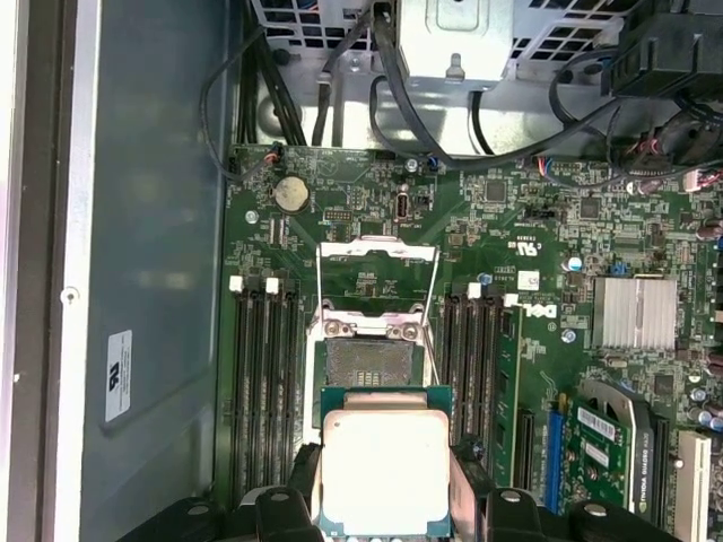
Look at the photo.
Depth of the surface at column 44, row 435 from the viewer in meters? 0.120
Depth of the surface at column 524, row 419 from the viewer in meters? 0.266
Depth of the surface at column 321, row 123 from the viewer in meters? 0.284
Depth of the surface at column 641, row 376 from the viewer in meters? 0.274
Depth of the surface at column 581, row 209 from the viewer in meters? 0.272
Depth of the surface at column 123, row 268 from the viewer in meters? 0.156
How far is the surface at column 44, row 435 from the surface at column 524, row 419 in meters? 0.238
